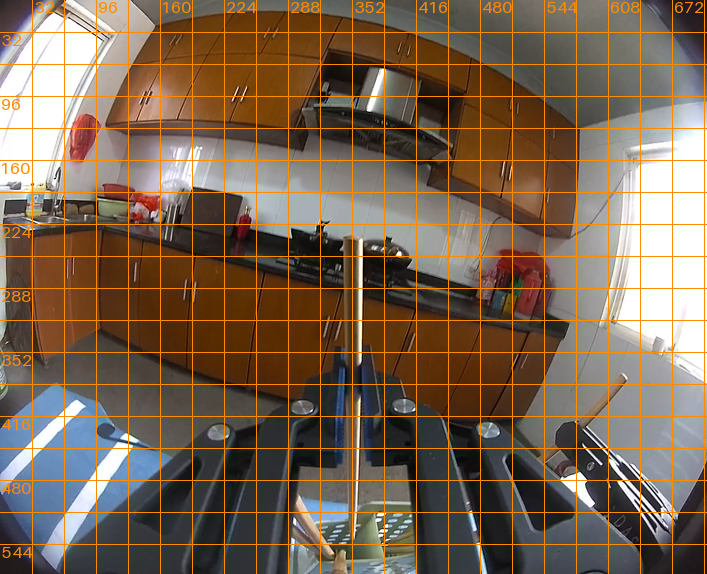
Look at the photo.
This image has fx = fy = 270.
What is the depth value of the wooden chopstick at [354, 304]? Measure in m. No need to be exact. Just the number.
0.1

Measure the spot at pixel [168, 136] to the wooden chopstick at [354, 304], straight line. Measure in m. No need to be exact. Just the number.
2.3

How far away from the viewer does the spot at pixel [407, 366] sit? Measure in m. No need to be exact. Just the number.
1.4

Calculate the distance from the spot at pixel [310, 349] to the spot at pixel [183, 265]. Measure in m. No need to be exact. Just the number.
0.8

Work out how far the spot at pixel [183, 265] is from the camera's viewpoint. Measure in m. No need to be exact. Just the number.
1.2

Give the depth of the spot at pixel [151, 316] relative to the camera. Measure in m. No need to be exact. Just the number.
1.2

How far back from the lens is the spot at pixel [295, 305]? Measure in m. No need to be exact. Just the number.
1.3

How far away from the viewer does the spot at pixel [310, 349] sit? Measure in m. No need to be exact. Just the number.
1.3

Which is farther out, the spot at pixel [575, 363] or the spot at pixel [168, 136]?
spot at pixel [168, 136]

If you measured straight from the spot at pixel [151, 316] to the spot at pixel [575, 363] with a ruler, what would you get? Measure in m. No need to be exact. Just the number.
2.6

